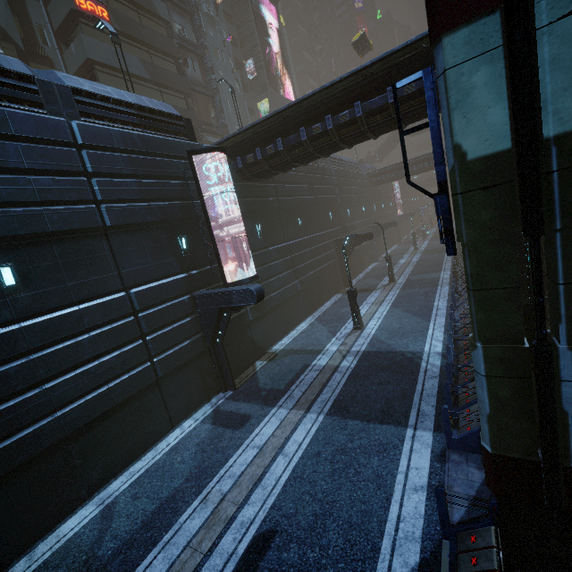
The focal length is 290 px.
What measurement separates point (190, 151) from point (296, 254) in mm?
10381

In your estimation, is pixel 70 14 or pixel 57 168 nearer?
pixel 57 168

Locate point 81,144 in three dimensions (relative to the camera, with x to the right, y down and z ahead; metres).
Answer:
(-6.98, -4.84, 9.78)

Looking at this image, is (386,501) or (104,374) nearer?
(386,501)

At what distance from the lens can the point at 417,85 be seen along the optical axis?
10.9m

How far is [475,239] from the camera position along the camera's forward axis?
5.15m

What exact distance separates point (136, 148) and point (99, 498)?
1238 centimetres

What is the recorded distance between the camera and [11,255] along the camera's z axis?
810 cm

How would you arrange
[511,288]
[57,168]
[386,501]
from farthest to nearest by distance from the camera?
[57,168] → [386,501] → [511,288]

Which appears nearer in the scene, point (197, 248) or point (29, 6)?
point (197, 248)

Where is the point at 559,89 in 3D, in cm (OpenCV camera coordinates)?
(397, -285, 416)

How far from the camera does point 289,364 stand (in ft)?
49.3

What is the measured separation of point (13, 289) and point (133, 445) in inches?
256

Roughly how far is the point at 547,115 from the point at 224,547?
34.1ft

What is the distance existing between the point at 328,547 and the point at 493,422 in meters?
4.37

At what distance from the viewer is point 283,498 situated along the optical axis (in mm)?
7500

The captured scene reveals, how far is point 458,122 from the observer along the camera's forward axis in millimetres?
4824

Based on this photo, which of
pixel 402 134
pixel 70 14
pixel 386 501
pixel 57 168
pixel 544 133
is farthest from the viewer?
pixel 70 14

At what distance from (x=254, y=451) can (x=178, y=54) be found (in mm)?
32648

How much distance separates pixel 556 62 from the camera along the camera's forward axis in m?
4.10

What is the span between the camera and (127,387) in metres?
10.2

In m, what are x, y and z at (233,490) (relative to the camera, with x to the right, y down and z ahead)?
(-1.48, 5.77, 8.09)

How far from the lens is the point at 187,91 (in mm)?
26625
